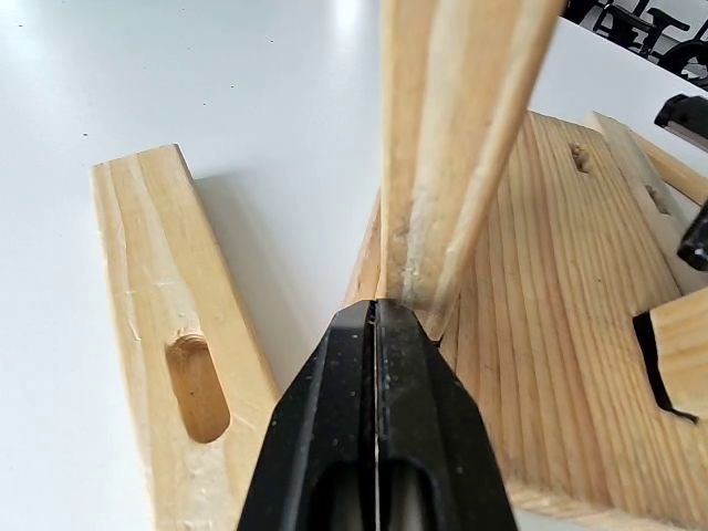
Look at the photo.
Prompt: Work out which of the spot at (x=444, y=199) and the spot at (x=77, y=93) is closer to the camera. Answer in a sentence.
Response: The closer one is the spot at (x=444, y=199).

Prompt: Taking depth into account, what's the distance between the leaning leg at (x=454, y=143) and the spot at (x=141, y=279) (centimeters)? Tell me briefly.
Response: Approximately 10.1 centimetres.

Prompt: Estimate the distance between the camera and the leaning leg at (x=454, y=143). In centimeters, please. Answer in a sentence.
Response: Its depth is about 6.5 centimetres.

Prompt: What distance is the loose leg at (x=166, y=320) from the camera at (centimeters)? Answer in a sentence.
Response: The loose leg at (x=166, y=320) sits about 10.1 centimetres away.

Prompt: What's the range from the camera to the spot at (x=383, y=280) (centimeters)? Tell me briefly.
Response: 9.8 centimetres from the camera.

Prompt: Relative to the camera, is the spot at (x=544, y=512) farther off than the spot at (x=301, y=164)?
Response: no

